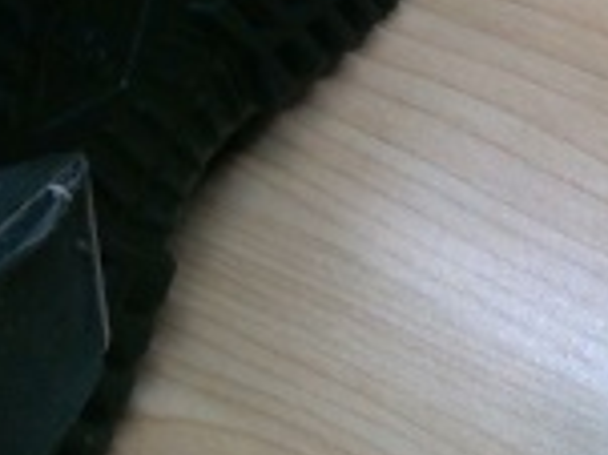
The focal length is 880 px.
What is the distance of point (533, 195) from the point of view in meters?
0.17

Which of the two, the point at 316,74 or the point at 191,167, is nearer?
the point at 191,167

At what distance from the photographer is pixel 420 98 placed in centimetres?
18.8

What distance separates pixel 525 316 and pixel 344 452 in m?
0.04

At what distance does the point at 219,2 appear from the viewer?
6.27 inches

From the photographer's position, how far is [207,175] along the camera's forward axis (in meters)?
0.19

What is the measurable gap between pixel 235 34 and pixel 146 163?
29 mm

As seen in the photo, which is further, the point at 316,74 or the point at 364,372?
the point at 316,74

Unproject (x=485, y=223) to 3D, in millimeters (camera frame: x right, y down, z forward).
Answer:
(36, -1, 171)

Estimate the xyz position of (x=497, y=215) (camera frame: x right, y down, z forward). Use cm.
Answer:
(3.9, -0.2, 17.1)

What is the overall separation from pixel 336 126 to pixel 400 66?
0.02 meters

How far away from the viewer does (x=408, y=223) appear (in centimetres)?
17.6

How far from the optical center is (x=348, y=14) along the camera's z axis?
0.619 ft

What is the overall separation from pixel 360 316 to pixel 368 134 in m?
0.04

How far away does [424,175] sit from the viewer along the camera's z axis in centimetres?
18.0

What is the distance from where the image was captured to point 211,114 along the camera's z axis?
0.549ft

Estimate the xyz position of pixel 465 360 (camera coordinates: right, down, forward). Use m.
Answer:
(0.030, 0.024, 0.160)

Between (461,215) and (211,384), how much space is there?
0.187 ft

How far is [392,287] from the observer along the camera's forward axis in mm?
171

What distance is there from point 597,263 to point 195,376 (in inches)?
3.10
